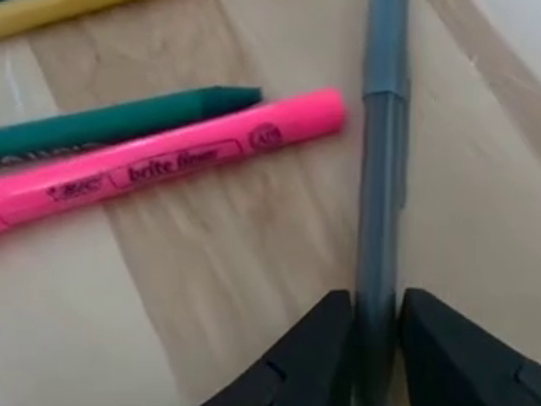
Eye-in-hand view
Turning the camera which way, right or left, would fail to move the pink marker at (96, 186) toward the centre of the frame?
A. left
B. right
B
If the pink marker at (96, 186) and the grey pen at (379, 152) got mixed up and traded places, where would the pink marker at (96, 186) sit relative to the grey pen at (379, 152) afterward, left or right?
A. right
B. left
A
Suppose two grippers wait at opposite side edges of the image. Which one, left or right, has the shorter reach to the grey pen at (379, 152)?
A. right
B. left
A
